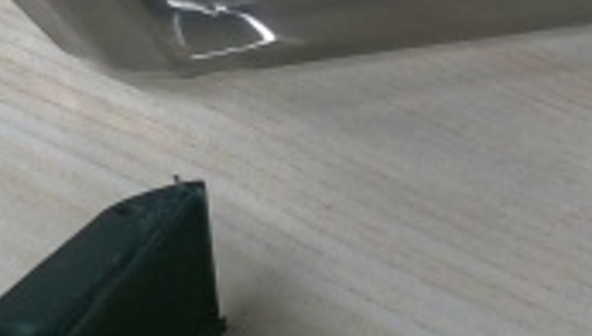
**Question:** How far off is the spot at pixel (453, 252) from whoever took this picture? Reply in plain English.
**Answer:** Estimated at 10.5 cm.

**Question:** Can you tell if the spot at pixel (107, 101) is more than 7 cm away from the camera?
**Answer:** yes

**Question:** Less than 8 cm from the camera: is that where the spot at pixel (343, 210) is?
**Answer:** no

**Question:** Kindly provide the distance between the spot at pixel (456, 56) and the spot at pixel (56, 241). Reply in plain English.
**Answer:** Around 6.7 cm, point to point.

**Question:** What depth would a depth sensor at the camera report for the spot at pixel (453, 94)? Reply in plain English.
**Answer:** It's 11.7 cm away.

